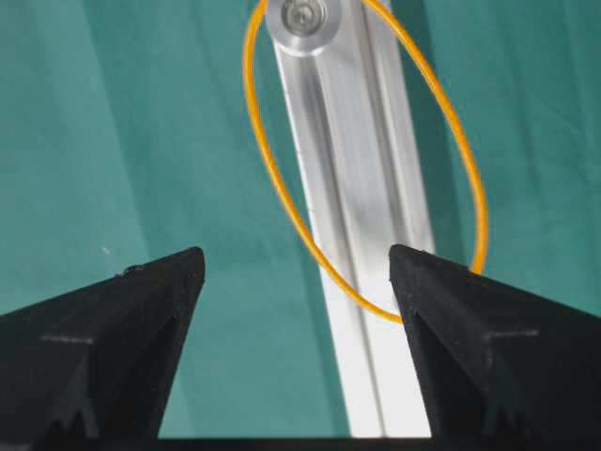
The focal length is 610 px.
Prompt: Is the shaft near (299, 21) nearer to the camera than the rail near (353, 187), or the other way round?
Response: The shaft.

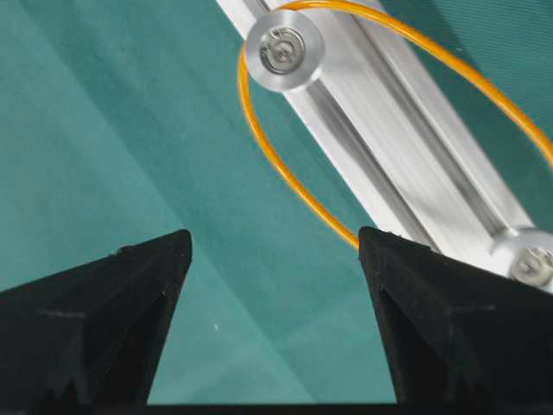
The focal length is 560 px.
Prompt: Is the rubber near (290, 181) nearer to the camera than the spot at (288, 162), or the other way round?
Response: The rubber near (290, 181).

